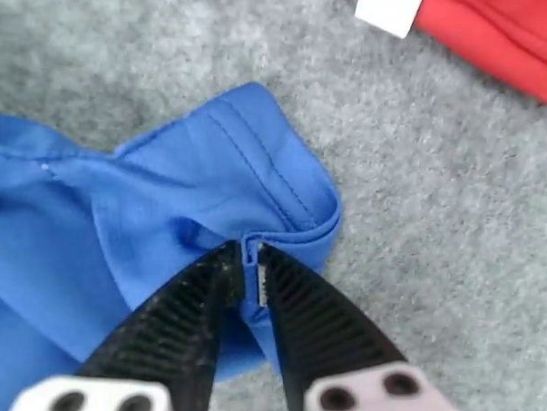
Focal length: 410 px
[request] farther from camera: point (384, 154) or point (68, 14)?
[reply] Point (384, 154)
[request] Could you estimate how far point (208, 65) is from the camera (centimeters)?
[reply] 11.2 centimeters
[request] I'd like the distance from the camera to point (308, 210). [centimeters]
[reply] 12.1 centimeters
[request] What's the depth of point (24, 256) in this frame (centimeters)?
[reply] 11.0 centimeters
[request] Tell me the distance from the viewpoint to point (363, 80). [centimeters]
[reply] 11.9 centimeters
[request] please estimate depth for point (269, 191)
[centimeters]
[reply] 11.8 centimeters
